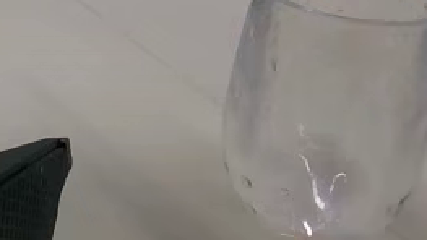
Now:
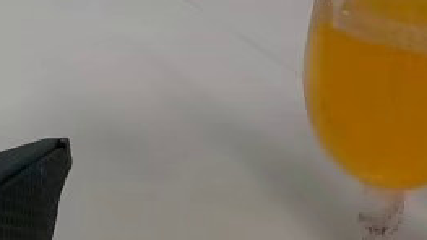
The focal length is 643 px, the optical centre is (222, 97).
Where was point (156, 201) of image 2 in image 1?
out of view
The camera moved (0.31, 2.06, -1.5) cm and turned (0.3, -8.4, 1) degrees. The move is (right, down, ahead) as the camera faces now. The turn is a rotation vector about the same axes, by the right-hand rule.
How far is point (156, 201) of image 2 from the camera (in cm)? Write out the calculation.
In image 1: out of view, so can't triangulate
Estimated depth ≈ 35.2 cm
